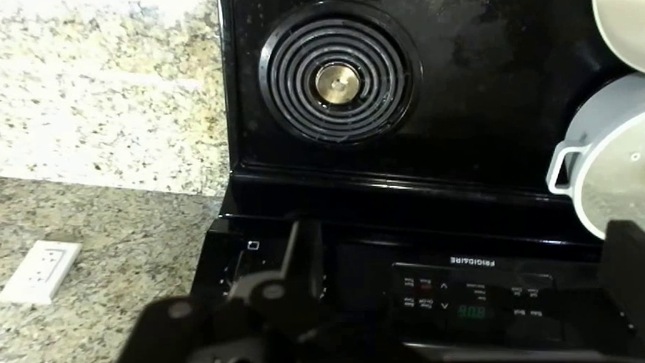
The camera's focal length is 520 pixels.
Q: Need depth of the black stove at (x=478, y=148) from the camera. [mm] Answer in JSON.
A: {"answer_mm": 830}
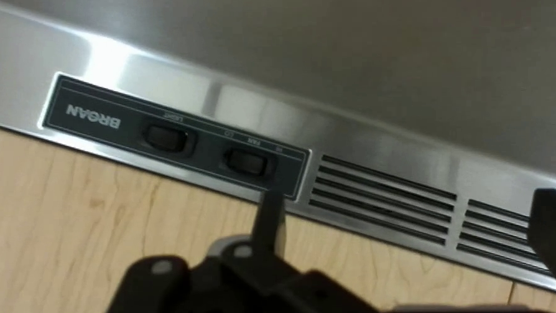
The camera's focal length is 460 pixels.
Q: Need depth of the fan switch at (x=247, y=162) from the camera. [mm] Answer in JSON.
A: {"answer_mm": 254}
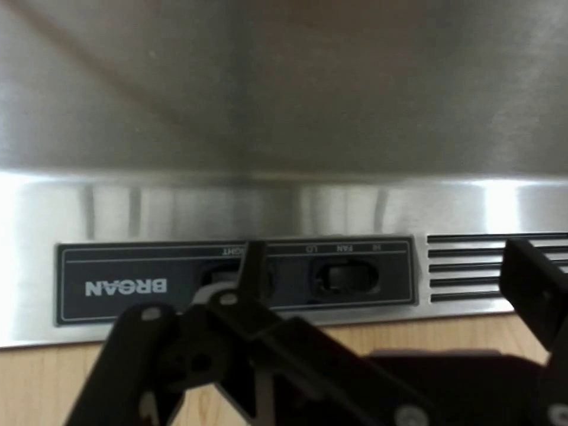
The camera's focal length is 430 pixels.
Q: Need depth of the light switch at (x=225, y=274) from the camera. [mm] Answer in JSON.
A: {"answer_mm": 171}
